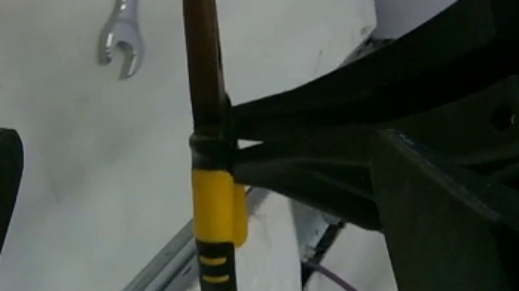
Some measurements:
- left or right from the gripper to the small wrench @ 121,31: left
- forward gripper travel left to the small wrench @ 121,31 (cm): 15
